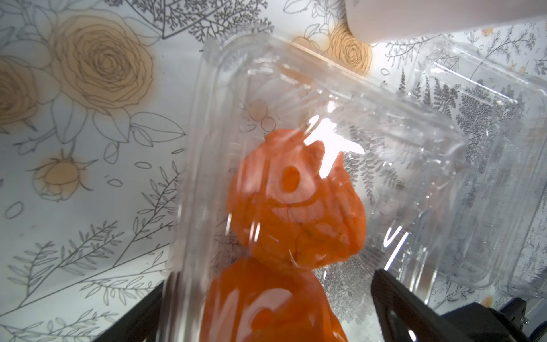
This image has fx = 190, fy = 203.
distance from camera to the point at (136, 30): 3.7 inches
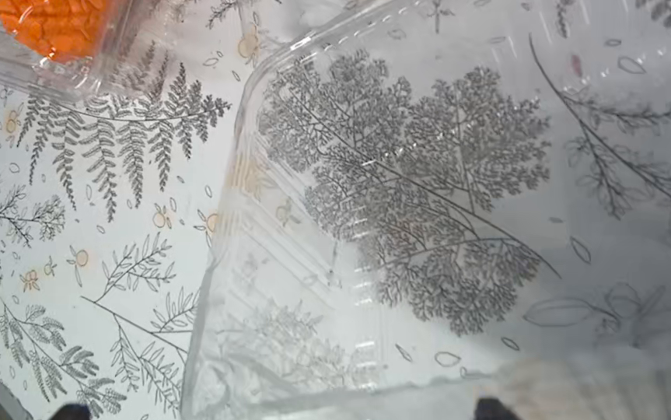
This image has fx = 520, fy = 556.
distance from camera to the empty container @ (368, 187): 8.5 inches
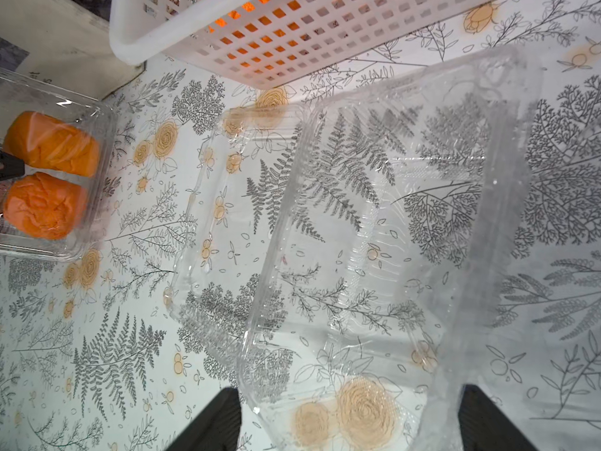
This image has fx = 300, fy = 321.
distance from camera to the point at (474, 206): 6.7 inches
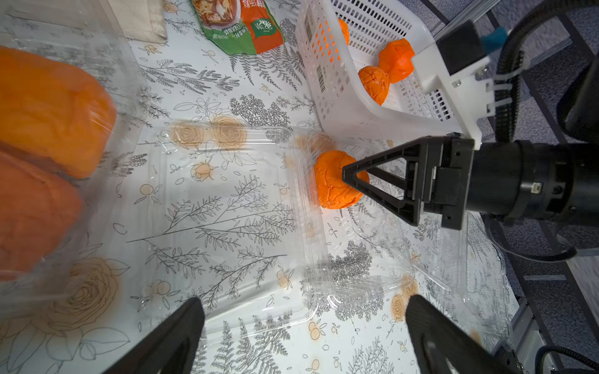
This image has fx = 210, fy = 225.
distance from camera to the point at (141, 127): 7.6 inches
